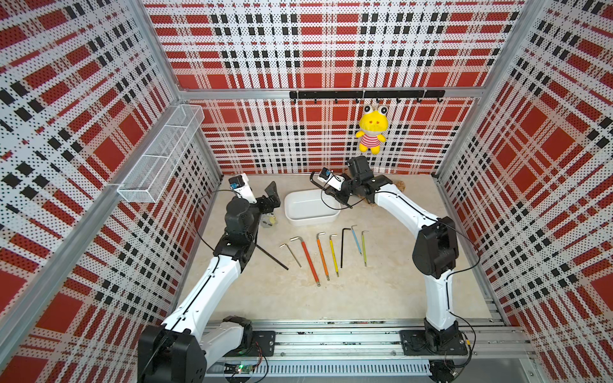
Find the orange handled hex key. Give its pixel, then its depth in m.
(322, 256), 0.942 m
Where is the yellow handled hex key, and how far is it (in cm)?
(333, 252), 95.7 cm
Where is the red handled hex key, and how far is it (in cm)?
(305, 250), 96.2 cm
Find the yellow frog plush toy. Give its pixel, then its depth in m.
(373, 122), 0.930 m
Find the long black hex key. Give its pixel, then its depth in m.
(257, 246), 0.976 m
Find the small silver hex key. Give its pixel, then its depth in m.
(284, 244), 0.977 m
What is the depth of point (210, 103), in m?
0.966
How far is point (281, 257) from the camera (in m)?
0.947
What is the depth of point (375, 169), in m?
1.280
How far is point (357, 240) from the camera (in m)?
0.994
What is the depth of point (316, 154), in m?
1.209
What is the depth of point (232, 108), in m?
0.990
